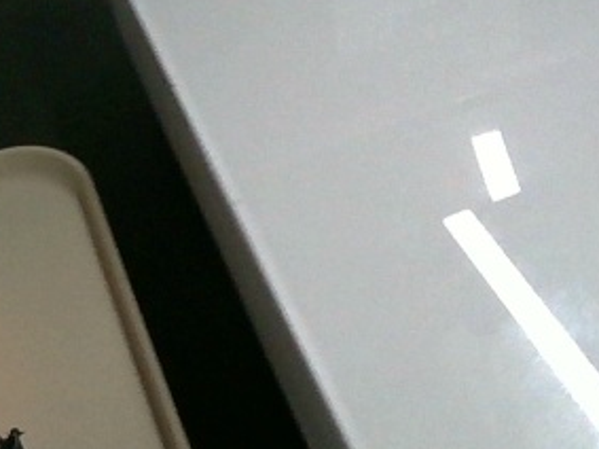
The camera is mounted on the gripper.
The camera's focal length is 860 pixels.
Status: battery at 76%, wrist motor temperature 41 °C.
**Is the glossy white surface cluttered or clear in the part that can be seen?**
The visible part of the white surface is clear, with only bright reflections on it.

**In terms of distance to the camera, which is greater: point [536, 426] or point [22, 322]?**
point [22, 322]

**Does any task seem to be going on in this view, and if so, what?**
No task is clearly under way, as the view just shows a mostly bare white surface beside a beige object.

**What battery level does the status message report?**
The battery level is reported as 76%.

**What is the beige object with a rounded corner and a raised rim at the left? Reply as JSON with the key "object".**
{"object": "tray"}

